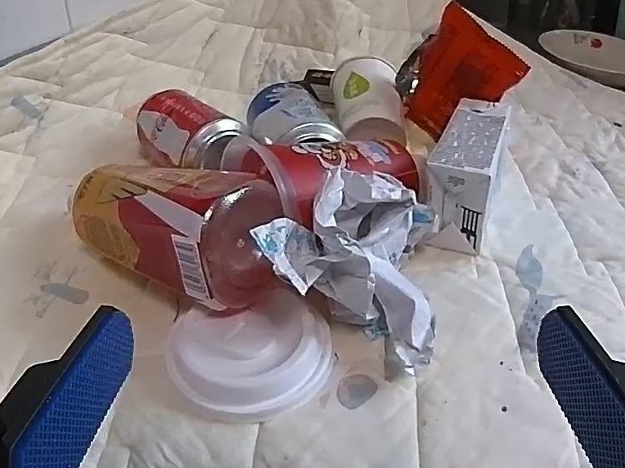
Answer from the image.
Question: After img = np.flipud(img), which side of the white plastic lid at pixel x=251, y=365 is the paper cup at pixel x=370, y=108 on, right or left?
A. right
B. left
Answer: A

Question: Tap the paper cup on its side farthest from the white plastic lid. Does it scoot right or left as the camera sees it?
A. right
B. left
Answer: B

Question: Subtracting the camera distance of the white plastic lid from that of the paper cup, is the result positive or negative?
A. positive
B. negative
Answer: A

Question: A shout from the camera bounces off each object. Which of the paper cup or the white plastic lid sends its echo back quicker?
A. the paper cup
B. the white plastic lid
Answer: B

